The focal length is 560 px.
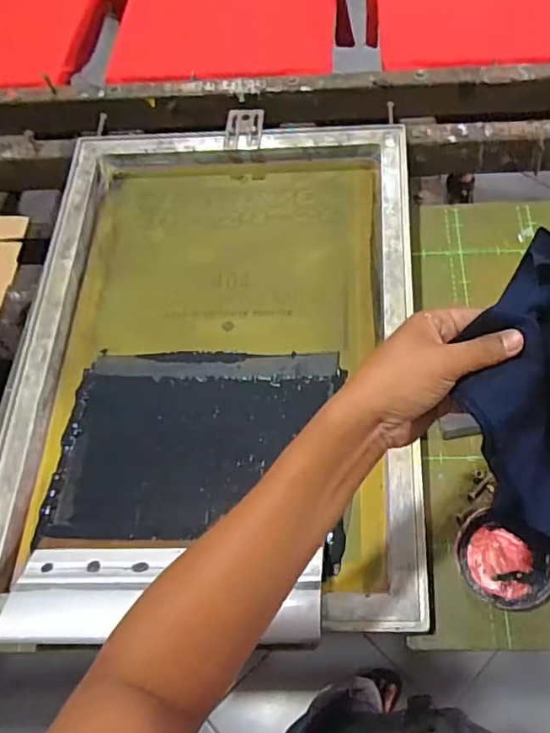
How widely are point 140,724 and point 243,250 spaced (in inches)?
23.37

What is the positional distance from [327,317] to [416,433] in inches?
14.16

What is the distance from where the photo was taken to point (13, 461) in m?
0.642

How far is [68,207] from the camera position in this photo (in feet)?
2.682

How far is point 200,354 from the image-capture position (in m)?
0.715

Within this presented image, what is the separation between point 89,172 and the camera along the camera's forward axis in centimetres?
85.0

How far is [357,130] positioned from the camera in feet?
2.673

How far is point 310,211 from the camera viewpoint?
0.787 m

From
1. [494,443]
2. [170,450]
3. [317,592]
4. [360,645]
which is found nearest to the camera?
[494,443]

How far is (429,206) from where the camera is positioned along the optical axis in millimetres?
804

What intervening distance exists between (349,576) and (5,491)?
0.376 m

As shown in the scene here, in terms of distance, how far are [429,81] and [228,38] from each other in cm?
43.1

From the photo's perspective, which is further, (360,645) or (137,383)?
(360,645)

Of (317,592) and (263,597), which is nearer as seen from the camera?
(263,597)

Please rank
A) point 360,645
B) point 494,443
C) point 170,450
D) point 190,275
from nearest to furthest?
point 494,443 → point 170,450 → point 190,275 → point 360,645

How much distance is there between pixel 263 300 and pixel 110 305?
196 mm

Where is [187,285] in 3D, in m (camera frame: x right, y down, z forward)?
(-0.109, -0.100, 0.770)

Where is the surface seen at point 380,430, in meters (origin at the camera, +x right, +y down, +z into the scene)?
(0.069, 0.043, 0.353)

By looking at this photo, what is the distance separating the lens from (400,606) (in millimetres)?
504

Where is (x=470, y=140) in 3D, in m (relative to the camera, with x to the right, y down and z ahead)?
(0.284, -0.319, 0.811)

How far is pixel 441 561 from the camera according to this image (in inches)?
21.38

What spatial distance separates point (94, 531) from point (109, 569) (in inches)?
2.28

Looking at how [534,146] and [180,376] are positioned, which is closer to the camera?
[180,376]
